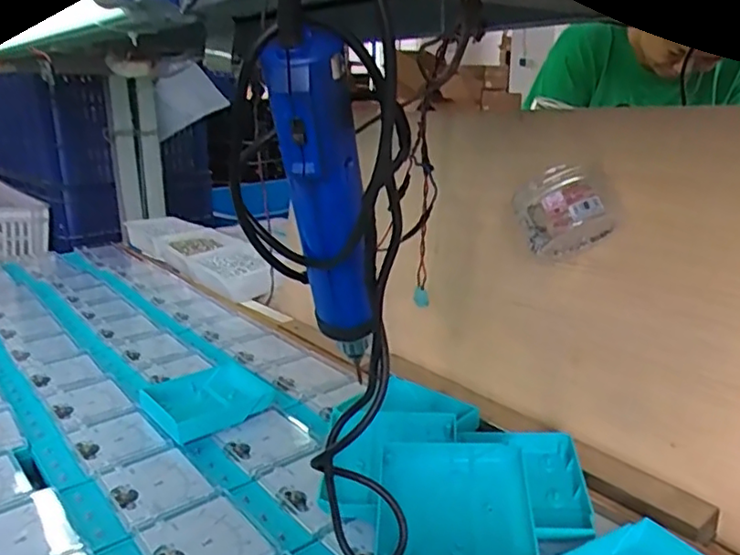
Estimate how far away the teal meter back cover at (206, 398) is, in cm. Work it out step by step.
Opposite edges: (152, 420), (262, 379)
Physical span across the view ~ 12.9 cm
Span in pixels = sqrt((262 - 152)**2 + (420 - 379)**2) = 117 px
Focal length ~ 630 px
Depth = focal length * physical span / span in pixels = 630 * 12.9 / 117 = 69.5 cm
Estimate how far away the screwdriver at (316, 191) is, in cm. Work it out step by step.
Opposite edges: (307, 27), (349, 357)
Physical span across the view ~ 18.6 cm
Span in pixels = sqrt((349 - 307)**2 + (357 - 27)**2) = 333 px
Depth = focal length * physical span / span in pixels = 630 * 18.6 / 333 = 35.2 cm
